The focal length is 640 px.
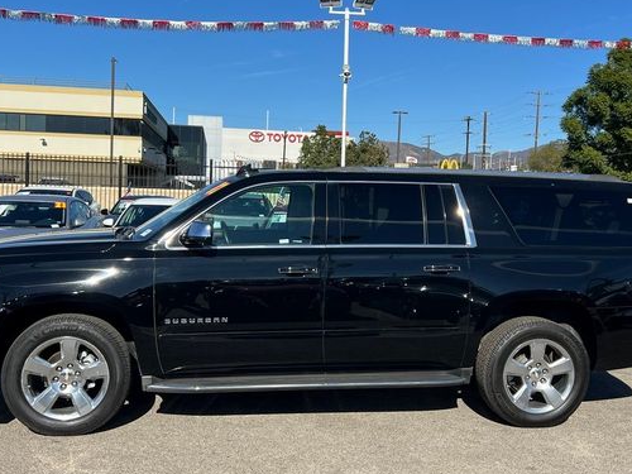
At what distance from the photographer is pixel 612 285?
4.75 m

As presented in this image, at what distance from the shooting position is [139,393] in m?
5.23

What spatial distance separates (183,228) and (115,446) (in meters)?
1.49

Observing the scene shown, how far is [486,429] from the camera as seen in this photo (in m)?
4.64

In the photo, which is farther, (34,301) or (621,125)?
(621,125)

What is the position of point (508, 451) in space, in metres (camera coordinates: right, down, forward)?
(1.28, 1.43, 4.24)

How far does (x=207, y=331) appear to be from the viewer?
435 cm

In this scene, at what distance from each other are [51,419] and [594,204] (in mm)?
4270

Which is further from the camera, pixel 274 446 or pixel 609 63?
pixel 609 63

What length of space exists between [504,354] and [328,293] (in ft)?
4.55

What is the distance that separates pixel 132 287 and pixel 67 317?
494 mm

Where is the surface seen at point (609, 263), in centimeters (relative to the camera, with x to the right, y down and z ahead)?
(221, 20, 477)

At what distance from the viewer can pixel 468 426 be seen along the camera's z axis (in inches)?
184

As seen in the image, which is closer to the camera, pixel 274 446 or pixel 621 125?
pixel 274 446

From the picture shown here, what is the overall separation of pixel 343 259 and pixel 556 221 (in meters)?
1.73

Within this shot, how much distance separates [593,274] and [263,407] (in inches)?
106

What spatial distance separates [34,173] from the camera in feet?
91.9

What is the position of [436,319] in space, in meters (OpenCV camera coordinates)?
(0.86, 0.59, 4.56)

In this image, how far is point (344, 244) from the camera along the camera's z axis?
4.55 m

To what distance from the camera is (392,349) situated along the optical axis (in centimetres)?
455

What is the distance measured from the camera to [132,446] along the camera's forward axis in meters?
4.20
